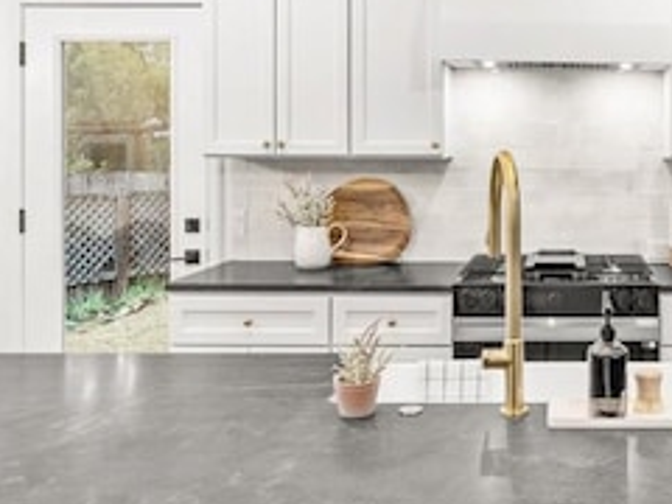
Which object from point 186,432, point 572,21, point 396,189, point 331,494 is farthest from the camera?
point 396,189

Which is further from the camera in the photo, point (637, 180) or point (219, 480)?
point (637, 180)

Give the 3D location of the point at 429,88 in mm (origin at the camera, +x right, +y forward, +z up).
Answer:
(402, 3605, 696)

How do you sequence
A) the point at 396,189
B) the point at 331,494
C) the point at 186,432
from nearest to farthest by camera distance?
the point at 331,494
the point at 186,432
the point at 396,189

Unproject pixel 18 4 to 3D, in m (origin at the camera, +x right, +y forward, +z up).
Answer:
(-1.44, 4.26, 1.17)

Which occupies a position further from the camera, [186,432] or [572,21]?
[572,21]

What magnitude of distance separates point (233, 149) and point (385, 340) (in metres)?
1.05

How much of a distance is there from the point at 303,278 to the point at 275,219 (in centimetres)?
55

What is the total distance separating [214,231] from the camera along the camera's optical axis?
4.19 meters

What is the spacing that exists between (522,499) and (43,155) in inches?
138

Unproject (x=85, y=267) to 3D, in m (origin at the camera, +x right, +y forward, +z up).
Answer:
(-1.12, 4.38, -0.04)

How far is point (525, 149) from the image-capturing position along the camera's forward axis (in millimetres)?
3846

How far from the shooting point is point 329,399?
6.34 ft

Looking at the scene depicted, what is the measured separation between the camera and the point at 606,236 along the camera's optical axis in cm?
381

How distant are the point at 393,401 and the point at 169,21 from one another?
9.13ft

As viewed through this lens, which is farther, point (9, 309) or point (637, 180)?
point (9, 309)

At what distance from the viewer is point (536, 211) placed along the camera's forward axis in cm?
387

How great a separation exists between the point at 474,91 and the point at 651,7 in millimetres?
907

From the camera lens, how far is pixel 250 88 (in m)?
3.74

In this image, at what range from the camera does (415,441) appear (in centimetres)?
164

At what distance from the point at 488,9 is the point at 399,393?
202cm

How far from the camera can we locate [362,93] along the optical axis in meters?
3.66

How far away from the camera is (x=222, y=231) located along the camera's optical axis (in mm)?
4190
